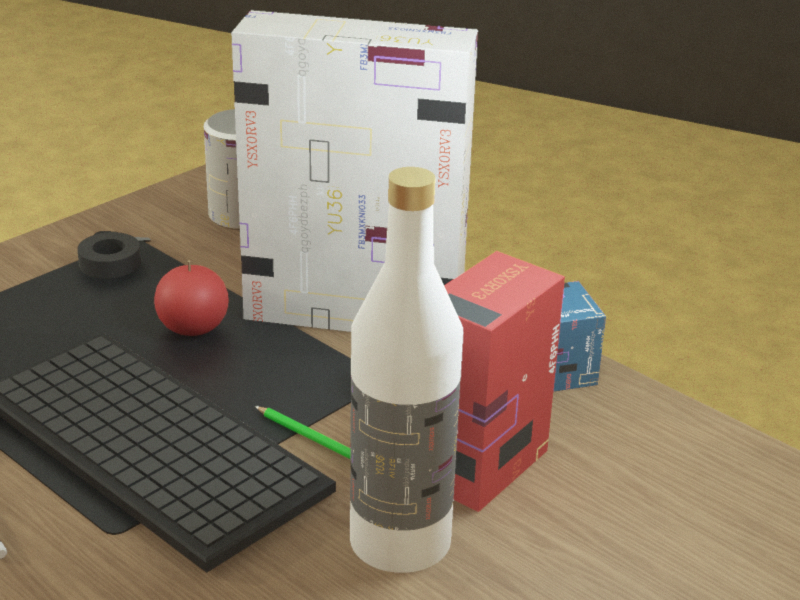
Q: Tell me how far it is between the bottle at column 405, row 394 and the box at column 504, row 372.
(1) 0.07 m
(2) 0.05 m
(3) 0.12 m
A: (3) 0.12 m
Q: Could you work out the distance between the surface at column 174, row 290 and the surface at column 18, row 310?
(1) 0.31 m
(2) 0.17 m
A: (2) 0.17 m
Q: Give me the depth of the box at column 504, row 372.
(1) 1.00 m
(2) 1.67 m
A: (1) 1.00 m
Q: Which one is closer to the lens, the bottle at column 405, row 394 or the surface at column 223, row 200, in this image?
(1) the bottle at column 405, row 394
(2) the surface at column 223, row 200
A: (1) the bottle at column 405, row 394
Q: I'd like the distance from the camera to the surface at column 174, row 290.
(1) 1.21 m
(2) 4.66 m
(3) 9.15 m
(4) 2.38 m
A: (1) 1.21 m
